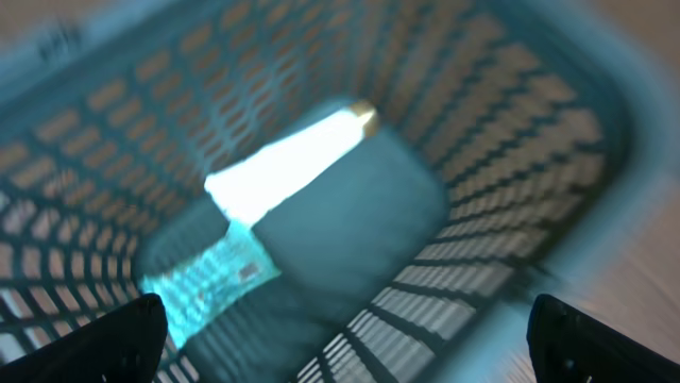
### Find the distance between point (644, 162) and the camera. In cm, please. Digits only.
20.7

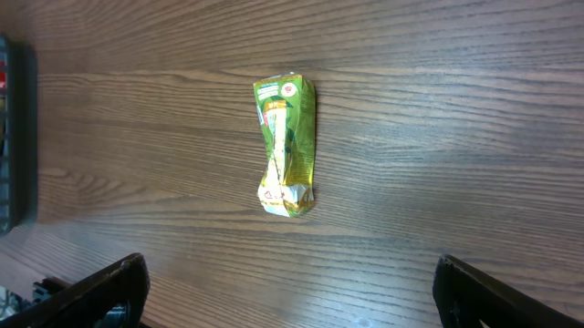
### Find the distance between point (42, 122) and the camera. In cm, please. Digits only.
51.9

